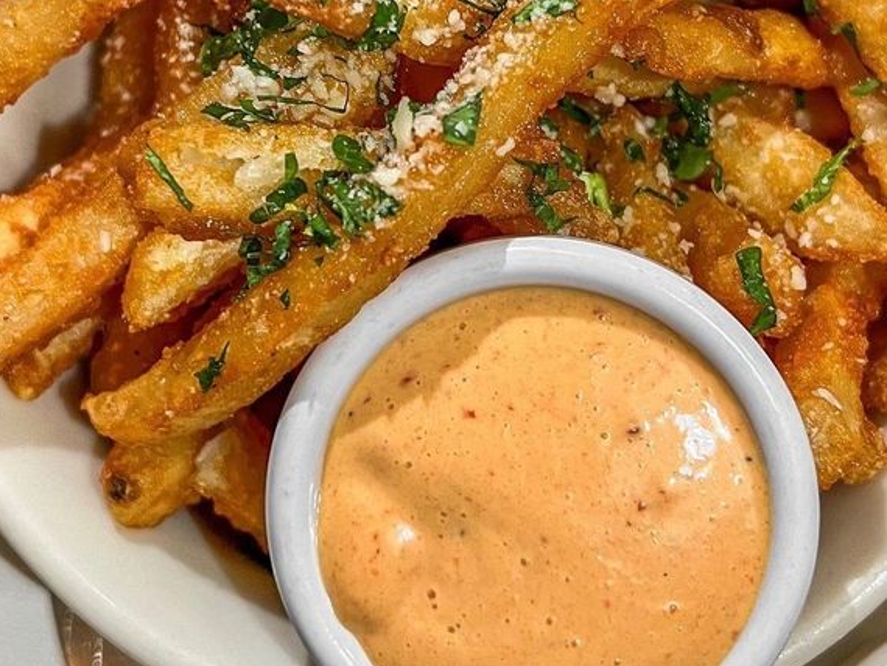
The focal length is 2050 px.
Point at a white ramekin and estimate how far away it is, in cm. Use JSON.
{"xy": [554, 274], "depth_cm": 27.9}
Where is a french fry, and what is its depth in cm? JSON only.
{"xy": [419, 178], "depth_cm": 26.0}
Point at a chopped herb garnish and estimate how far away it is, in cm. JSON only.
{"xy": [757, 288], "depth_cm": 28.5}
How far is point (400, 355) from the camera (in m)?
0.28
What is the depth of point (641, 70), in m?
0.29
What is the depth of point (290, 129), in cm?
26.5
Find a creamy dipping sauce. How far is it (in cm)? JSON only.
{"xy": [542, 517], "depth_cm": 26.8}
